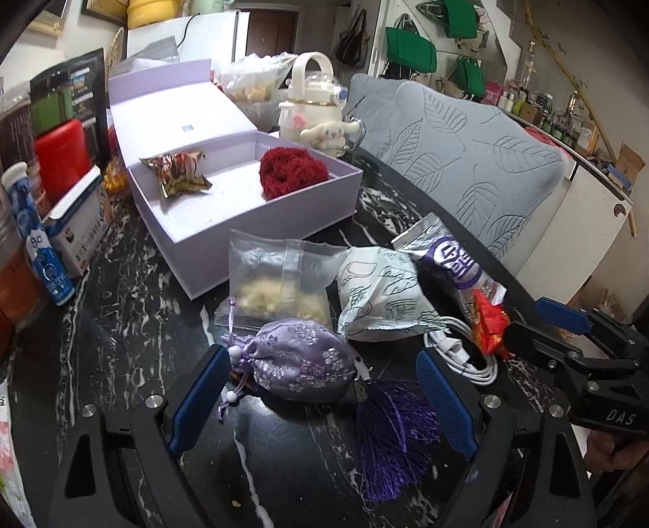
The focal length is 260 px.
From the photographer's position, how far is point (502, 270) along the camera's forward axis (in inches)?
11.33

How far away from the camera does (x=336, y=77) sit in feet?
7.182

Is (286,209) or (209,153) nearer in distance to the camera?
(286,209)

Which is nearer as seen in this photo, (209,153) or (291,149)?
(291,149)

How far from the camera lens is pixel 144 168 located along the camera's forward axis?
26.6 centimetres

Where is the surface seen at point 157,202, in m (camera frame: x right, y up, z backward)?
(-0.224, 0.086, -0.287)

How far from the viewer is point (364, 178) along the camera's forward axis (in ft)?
1.363

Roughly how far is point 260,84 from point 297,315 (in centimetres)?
52.4

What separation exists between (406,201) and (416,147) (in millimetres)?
240

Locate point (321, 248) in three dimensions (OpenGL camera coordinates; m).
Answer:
(-0.002, 0.012, -0.196)

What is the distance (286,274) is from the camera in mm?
177

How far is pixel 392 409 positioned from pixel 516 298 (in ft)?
0.738

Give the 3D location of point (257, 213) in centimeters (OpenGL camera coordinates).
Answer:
(-5.4, 4.2, -20.1)

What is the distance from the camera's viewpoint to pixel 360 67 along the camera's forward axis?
168.9 centimetres

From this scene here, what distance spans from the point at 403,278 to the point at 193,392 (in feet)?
0.449

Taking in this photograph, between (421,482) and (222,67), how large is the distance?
705mm

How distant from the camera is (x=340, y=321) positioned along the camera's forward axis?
0.517 ft

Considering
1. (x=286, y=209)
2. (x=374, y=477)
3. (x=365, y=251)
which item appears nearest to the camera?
(x=374, y=477)

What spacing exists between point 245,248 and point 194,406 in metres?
0.129

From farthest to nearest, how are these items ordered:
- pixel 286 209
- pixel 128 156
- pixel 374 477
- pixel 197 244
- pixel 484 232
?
pixel 484 232 → pixel 128 156 → pixel 286 209 → pixel 197 244 → pixel 374 477

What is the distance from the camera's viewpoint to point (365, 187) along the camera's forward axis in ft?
1.268

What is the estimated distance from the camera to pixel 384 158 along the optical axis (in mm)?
592

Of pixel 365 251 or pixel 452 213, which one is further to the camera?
pixel 452 213
